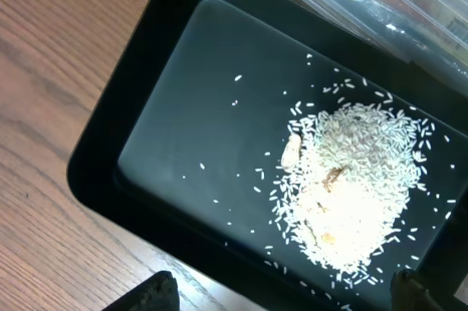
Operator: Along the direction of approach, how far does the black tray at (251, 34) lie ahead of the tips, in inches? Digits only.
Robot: 7.8
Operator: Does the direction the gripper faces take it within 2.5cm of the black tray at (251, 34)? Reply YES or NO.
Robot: NO
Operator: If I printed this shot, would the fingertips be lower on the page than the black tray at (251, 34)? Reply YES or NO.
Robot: YES
